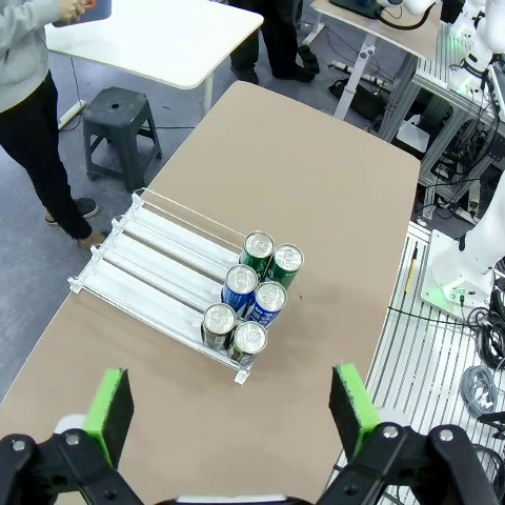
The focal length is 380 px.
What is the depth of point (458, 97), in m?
1.477
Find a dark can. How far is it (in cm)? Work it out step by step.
Position in the image: (217, 326)
Endpoints: (202, 321), (232, 330)
Size in pixels = sqrt((232 - 202)^2 + (330 - 321)^2) = 31 px
True size: about 4.7 cm
Depth = focal length * true size / size in pixels = 380 * 4.7 / 31 = 57.6 cm
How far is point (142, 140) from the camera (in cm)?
209.5
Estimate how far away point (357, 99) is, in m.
2.452
